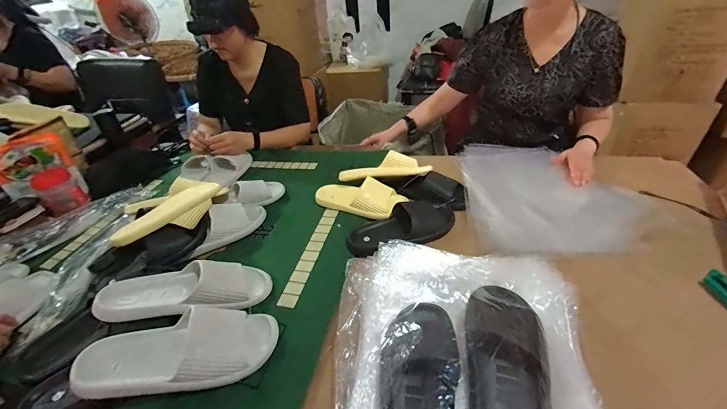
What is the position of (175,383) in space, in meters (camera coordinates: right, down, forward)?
(-0.280, 0.267, 0.486)

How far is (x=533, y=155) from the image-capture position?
3.060ft

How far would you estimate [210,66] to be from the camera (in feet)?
3.672

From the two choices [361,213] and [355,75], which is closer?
[361,213]

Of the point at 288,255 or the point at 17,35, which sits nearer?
the point at 288,255

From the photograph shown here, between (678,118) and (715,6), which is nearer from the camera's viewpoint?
(715,6)

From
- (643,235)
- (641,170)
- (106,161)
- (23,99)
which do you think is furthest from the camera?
(23,99)

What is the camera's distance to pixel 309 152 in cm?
112.9

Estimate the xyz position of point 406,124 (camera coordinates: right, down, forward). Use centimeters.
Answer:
(15.1, -28.4, 115.6)

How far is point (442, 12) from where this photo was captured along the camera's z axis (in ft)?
6.885

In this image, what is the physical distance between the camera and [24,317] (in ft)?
2.142

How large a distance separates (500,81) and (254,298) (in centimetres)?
91.1

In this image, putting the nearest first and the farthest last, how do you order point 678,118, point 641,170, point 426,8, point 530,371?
point 530,371
point 641,170
point 678,118
point 426,8

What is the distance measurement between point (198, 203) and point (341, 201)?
1.123 ft

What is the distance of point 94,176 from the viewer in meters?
1.003

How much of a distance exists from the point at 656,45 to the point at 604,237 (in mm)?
1174

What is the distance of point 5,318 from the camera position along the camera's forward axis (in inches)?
24.61

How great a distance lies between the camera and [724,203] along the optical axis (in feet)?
2.320

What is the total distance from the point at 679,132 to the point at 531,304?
4.739 feet

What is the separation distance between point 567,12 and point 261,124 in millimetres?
1032

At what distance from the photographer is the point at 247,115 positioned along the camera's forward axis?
1.227m

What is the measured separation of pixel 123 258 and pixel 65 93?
1.319m

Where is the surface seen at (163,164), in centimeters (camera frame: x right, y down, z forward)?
(-67.5, -13.6, 110.0)
